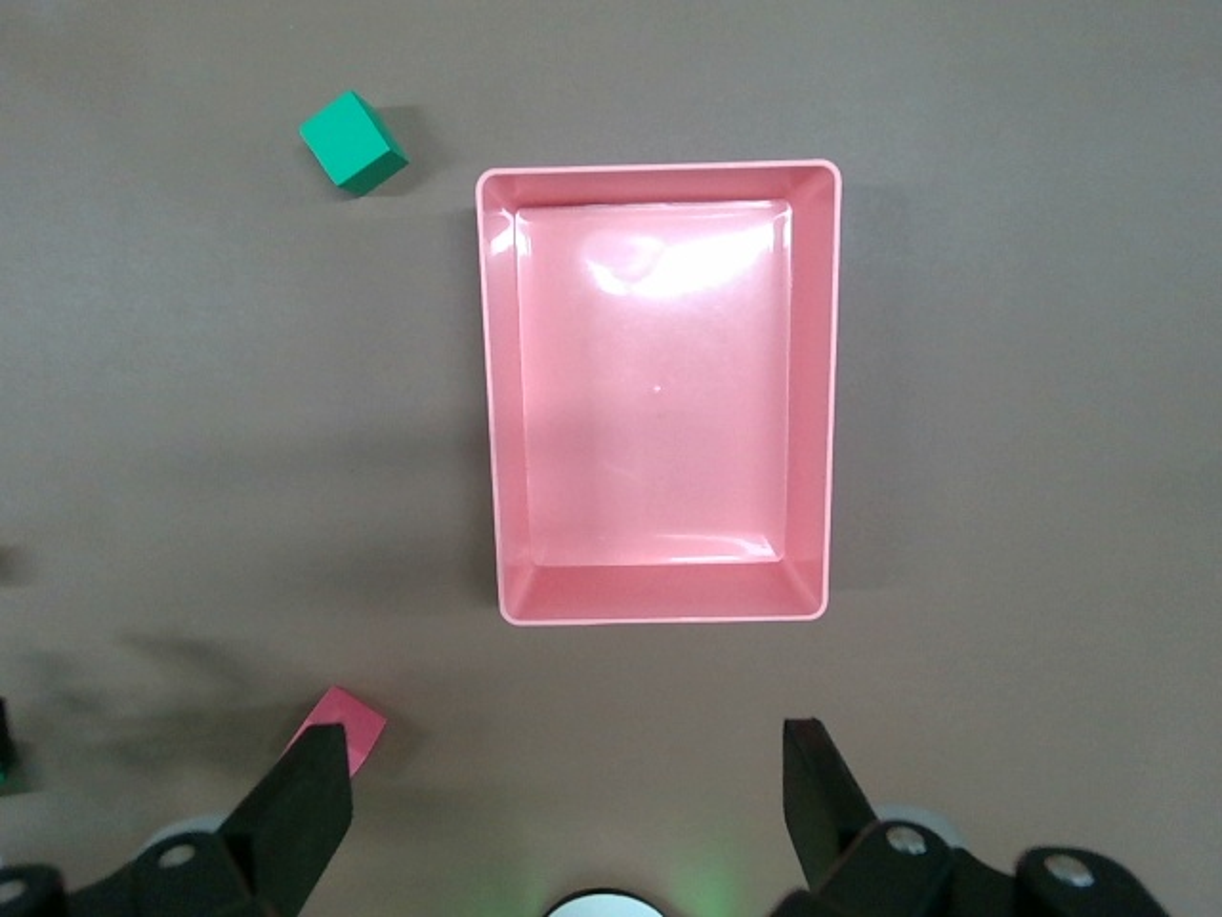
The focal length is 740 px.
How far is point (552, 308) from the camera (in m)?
0.599
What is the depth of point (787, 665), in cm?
65.8
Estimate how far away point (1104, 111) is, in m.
0.560
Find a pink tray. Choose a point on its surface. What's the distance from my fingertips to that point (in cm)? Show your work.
Where the fingertips would meet: pixel (566, 730), depth ≈ 16.4 cm
Pink tray: pixel (659, 297), depth ≈ 59.4 cm
Ahead = object depth - fingertip depth = 59.4 - 16.4 = 43.0 cm
Right of the fingertips ≈ 4.6 cm
Down from the fingertips ≈ -19.2 cm
Straight-line distance = sqrt(ahead^2 + right^2 + down^2) = sqrt(43.0^2 + 4.6^2 + (-19.2)^2) = 47.3 cm
